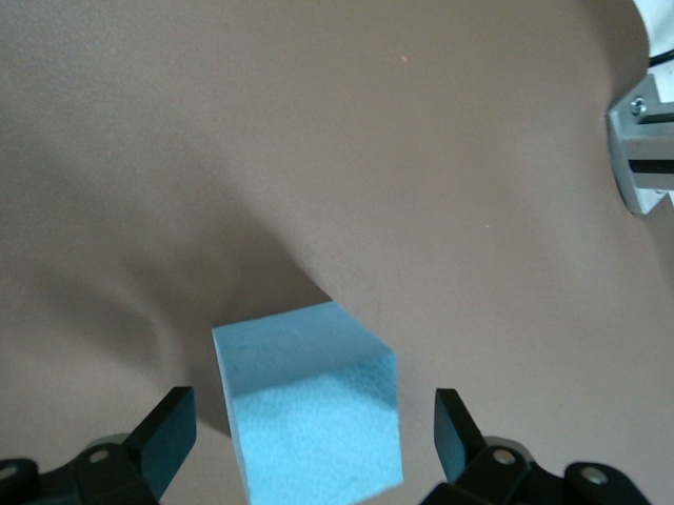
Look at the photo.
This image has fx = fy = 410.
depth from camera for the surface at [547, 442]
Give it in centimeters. 29.1 centimeters
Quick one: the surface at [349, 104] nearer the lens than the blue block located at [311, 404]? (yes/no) No
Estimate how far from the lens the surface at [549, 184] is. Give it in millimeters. 239 millimeters
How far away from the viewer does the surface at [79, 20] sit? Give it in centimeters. 13.9 centimeters
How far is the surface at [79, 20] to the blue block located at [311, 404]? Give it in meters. 0.152 meters
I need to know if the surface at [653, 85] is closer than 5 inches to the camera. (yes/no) No
